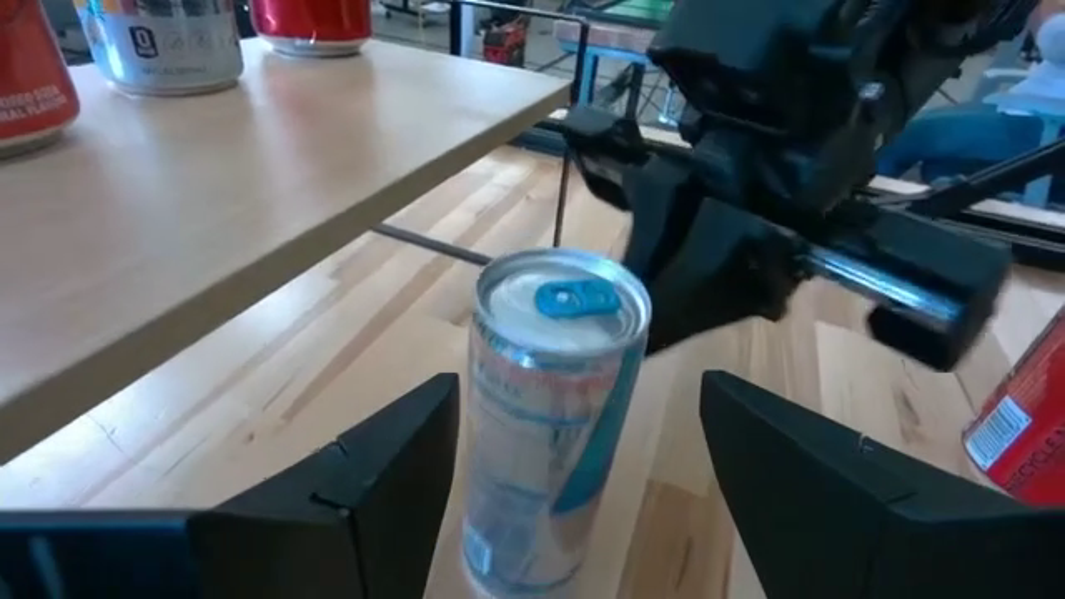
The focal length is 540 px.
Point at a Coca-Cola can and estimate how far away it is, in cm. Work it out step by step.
Position in the image: (312, 27)
Endpoints: (255, 28), (370, 28)
Span in pixels = 370 − 255 = 115 px
True span ≈ 6.2 cm
Depth = focal length × true span / span in pixels = 540 × 6.2 / 115 = 29.1 cm
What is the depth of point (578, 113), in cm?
25.6
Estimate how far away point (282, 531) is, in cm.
4.5
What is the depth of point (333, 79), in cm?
27.6
